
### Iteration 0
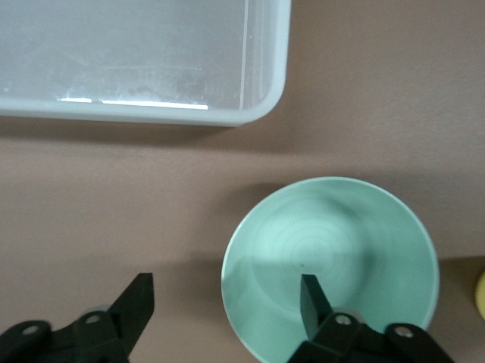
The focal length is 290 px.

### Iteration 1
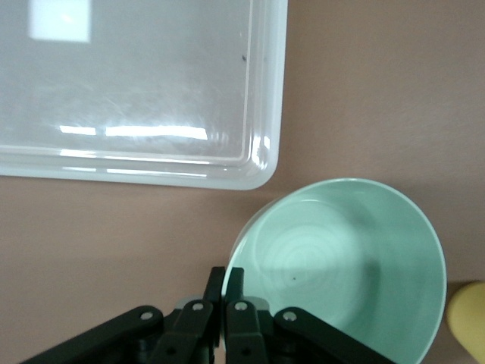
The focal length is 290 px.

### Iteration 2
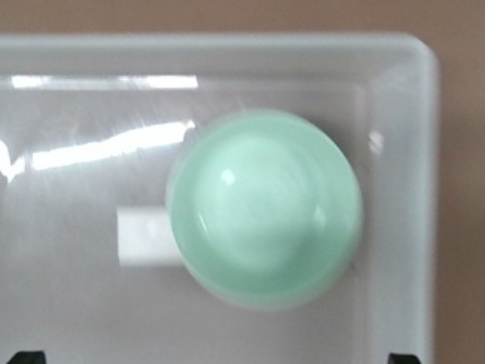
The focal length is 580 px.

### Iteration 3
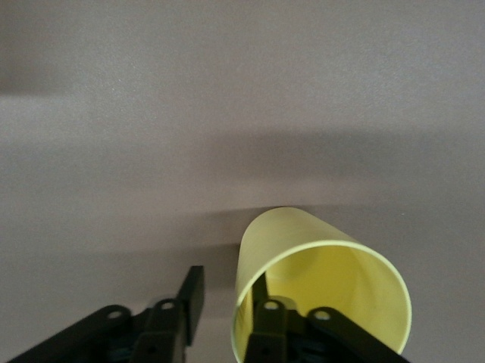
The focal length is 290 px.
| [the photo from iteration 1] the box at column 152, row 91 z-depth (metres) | 0.228 |
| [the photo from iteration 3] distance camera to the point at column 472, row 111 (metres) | 0.185 |
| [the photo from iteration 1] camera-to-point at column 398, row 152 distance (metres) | 0.230 |
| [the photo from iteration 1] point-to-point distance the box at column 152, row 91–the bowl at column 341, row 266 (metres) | 0.189 |
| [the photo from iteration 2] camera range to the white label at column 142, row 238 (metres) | 0.403 |
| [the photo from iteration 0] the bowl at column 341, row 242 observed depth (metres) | 0.201 |
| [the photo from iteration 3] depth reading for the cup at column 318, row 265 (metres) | 0.190 |
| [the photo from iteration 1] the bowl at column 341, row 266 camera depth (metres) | 0.195 |
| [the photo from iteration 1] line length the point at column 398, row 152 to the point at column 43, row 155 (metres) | 0.279 |
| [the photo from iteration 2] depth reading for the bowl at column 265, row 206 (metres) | 0.399 |
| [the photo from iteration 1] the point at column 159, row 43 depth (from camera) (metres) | 0.225 |
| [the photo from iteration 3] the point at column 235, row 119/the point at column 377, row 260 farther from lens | point at column 235, row 119 |
